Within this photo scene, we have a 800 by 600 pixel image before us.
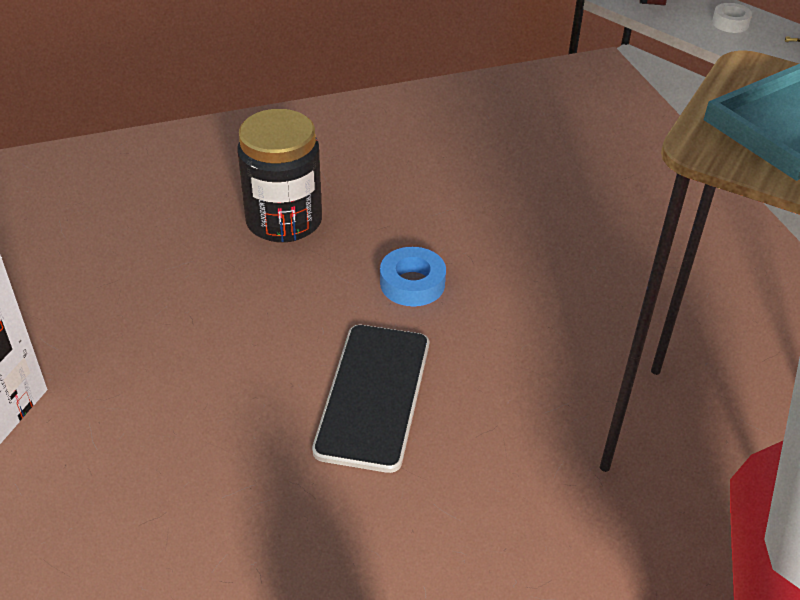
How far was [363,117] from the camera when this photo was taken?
3.656 ft

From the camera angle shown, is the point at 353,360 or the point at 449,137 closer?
the point at 353,360

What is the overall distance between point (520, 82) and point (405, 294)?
0.402 metres

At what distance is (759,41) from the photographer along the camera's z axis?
4.499 ft

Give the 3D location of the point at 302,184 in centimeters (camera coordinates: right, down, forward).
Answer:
(-8.9, -10.6, 91.3)

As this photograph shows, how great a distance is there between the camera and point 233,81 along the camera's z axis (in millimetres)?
2307

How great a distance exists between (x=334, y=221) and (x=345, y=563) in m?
0.382

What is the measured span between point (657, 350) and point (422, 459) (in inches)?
8.65

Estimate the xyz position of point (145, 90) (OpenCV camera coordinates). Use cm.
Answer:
(-58.1, -47.8, 227.2)

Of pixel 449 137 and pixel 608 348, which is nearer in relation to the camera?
pixel 608 348

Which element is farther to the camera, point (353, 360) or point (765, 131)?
point (353, 360)

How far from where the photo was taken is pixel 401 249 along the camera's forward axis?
92.6cm

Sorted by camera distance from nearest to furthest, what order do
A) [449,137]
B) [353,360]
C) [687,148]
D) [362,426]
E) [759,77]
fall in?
1. [687,148]
2. [759,77]
3. [362,426]
4. [353,360]
5. [449,137]

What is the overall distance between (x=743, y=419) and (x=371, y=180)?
44.0 centimetres

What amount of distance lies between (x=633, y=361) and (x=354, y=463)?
0.747ft

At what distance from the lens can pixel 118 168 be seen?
103.8 centimetres

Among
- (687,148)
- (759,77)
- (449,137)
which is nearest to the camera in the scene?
(687,148)

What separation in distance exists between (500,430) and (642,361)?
5.88 inches

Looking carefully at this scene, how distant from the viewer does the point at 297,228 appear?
944mm

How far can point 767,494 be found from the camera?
1.666ft

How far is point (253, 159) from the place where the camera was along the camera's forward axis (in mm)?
897

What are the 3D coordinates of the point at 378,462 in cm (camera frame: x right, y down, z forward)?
(-1.7, 12.5, 76.4)

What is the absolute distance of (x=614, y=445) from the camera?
29.50 inches
